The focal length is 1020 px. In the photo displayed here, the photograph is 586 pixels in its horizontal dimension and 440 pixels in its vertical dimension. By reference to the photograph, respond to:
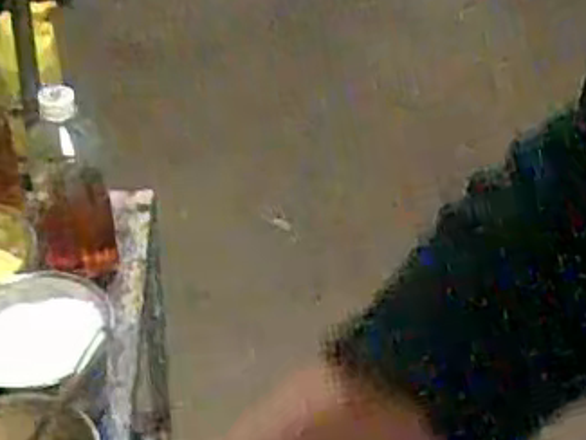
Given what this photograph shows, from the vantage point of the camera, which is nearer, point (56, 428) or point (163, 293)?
point (56, 428)

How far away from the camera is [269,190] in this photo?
35.96 inches

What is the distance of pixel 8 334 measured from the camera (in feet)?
2.65

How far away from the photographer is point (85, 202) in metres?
0.91

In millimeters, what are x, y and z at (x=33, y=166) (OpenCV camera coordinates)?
(-220, -45, 886)

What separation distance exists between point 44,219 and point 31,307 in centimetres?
11.1

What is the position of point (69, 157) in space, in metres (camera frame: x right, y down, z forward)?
(-0.186, -0.052, 0.867)

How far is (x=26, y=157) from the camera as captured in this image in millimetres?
877

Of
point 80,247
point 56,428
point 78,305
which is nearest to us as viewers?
point 56,428

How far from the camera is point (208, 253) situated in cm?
99.6

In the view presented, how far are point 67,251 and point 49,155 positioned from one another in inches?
3.35

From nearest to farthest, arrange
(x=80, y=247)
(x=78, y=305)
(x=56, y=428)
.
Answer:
(x=56, y=428), (x=78, y=305), (x=80, y=247)

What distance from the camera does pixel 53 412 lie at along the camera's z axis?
714 mm

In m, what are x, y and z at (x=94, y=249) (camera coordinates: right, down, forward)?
(-0.173, 0.026, 0.910)

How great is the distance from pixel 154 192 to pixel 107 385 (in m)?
0.22

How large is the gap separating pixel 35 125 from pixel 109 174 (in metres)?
0.08

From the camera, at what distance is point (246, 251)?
37.85 inches

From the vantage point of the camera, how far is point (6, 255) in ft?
2.84

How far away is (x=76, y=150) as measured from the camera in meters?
0.87

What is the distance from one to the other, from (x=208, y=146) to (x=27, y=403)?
28.5cm

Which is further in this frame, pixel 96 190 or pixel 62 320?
pixel 96 190

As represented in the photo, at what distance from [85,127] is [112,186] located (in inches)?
3.31
